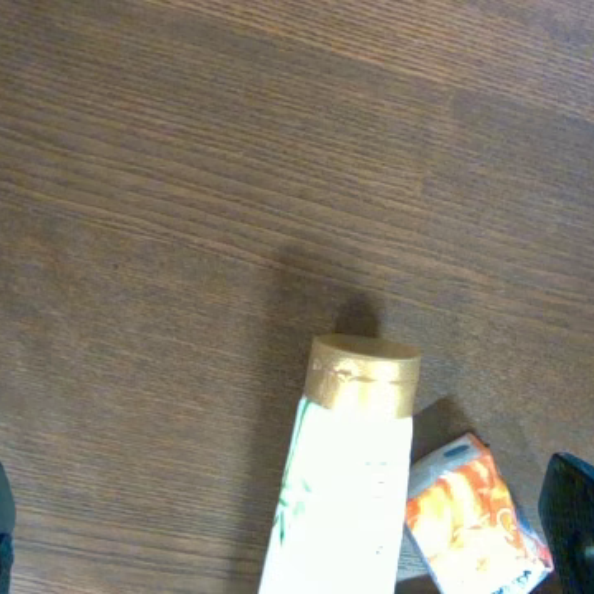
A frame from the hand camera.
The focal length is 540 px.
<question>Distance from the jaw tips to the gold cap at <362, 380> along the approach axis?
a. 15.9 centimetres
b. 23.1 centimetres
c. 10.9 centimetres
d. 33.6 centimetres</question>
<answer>c. 10.9 centimetres</answer>
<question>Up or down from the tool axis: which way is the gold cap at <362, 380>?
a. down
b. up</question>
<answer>a. down</answer>
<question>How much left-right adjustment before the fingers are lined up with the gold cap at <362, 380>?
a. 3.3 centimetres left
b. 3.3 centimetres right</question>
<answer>b. 3.3 centimetres right</answer>
